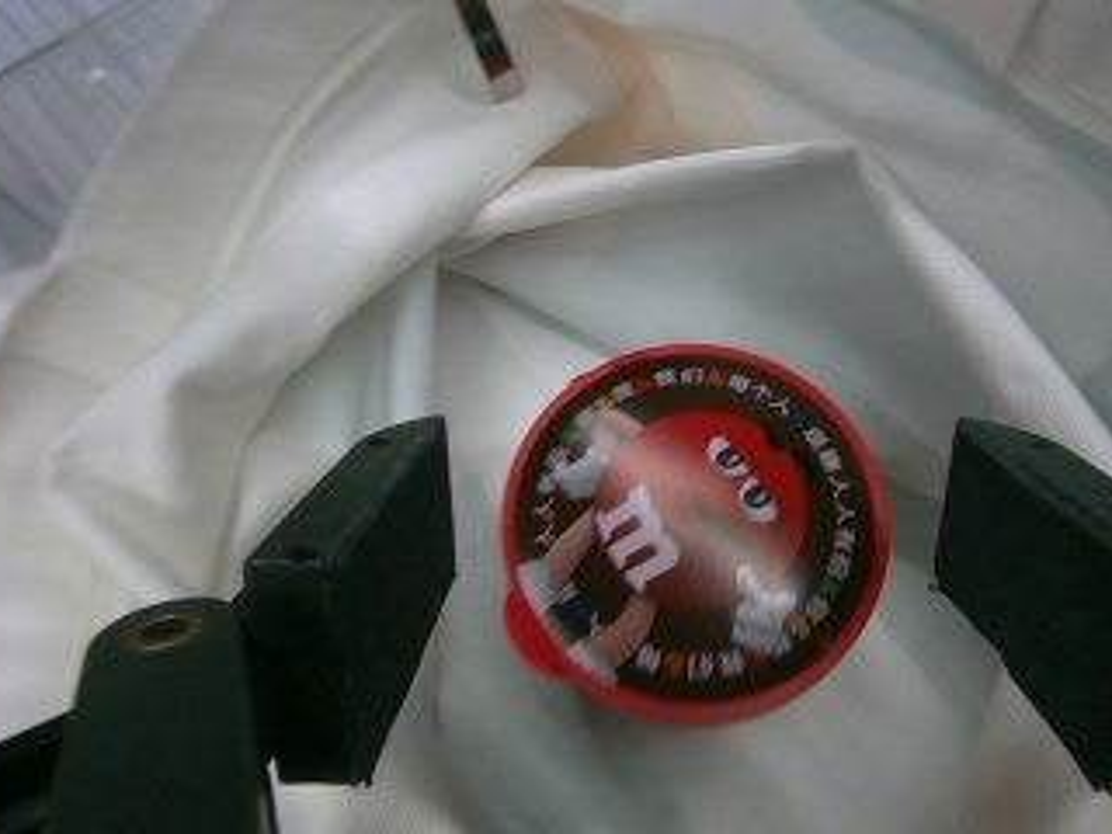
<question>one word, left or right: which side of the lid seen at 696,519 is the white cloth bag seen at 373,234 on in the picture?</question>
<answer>left</answer>
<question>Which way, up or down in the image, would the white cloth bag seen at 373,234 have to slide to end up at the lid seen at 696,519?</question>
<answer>down</answer>
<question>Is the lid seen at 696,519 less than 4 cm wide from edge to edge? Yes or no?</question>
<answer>no</answer>
